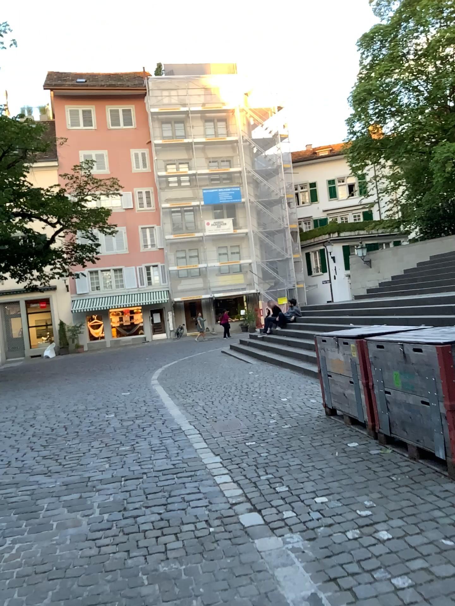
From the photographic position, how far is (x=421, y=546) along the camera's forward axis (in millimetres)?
2658

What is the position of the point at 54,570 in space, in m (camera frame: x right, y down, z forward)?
(-0.95, 1.51, 2.79)

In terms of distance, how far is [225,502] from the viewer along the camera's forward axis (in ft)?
11.6

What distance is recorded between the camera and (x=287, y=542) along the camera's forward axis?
2.89 metres

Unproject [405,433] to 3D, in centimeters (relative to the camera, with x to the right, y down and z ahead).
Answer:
(144, 110, 408)

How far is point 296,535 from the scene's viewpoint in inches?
116

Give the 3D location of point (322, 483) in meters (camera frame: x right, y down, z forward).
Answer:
(0.70, 1.36, 3.69)

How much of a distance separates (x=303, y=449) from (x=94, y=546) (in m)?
2.08

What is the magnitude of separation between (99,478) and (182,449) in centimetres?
87

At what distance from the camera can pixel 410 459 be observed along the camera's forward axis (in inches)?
154

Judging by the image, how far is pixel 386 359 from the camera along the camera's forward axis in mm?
4266

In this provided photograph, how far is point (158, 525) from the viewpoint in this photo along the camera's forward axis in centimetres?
325

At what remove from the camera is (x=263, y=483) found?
382 centimetres

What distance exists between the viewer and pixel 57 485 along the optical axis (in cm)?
417
